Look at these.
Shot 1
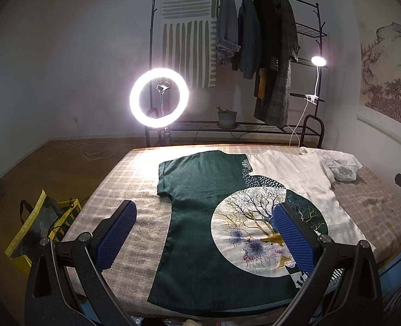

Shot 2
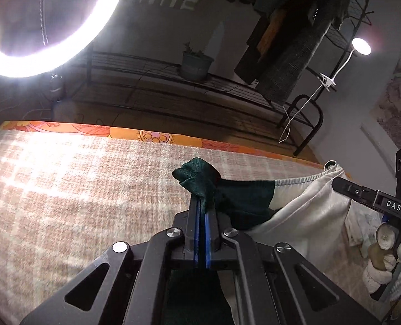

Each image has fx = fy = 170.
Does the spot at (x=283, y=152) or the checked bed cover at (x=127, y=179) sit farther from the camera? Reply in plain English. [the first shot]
The spot at (x=283, y=152).
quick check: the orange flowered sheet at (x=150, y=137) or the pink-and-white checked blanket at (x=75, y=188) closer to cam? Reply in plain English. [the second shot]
The pink-and-white checked blanket, I think.
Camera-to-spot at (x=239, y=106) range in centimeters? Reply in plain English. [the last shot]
I'd say 121.1 cm.
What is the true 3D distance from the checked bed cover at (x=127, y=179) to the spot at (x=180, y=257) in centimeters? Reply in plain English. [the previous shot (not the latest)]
Around 33.7 cm, point to point.
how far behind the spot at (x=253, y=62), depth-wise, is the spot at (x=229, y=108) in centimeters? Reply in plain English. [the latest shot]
The spot at (x=229, y=108) is 42.1 cm farther back.
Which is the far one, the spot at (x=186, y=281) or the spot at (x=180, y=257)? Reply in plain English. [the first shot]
The spot at (x=180, y=257) is further away.
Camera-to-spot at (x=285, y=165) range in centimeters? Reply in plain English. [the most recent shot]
The depth is 32.9 cm.
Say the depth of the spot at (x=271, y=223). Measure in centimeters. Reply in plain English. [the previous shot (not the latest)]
Roughly 32.9 cm.
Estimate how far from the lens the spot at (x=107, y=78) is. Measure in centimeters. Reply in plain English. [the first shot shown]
That's 135.5 cm.
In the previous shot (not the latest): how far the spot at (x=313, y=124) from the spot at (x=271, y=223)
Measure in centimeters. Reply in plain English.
Just about 149.3 cm.
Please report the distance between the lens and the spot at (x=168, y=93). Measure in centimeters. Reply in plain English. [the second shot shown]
97.1 cm, roughly.
